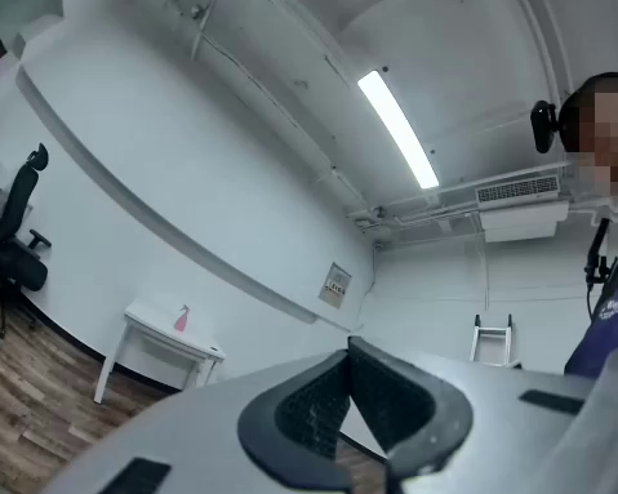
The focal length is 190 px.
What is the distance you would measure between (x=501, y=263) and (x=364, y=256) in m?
2.16

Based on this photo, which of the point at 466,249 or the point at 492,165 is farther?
the point at 466,249

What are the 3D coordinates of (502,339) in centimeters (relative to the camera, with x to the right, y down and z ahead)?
(202.0, 104.1, 135.1)

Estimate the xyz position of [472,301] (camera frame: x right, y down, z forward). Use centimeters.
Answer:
(202.9, 71.1, 188.0)

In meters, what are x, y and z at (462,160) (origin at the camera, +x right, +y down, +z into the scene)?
(1.861, -1.091, 1.823)

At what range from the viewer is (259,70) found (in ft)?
6.14

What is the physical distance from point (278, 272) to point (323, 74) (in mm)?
2318

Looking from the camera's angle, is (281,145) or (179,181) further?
(281,145)

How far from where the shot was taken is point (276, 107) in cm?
208.9

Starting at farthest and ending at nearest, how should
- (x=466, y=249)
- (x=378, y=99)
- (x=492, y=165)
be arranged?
(x=466, y=249) > (x=492, y=165) > (x=378, y=99)

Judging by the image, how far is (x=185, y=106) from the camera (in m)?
1.73

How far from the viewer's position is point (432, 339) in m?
2.01

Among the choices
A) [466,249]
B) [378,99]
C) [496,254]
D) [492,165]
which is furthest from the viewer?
[466,249]

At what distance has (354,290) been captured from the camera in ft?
10.15

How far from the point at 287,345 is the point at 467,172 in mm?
3296

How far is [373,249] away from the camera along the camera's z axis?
139.37 inches

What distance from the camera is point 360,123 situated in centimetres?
203.9

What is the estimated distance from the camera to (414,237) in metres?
3.09

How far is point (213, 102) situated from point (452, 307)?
3.91m

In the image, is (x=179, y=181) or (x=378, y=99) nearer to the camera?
(x=378, y=99)

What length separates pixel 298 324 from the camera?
8.506ft

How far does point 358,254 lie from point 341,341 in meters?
1.46

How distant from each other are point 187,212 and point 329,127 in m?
1.92
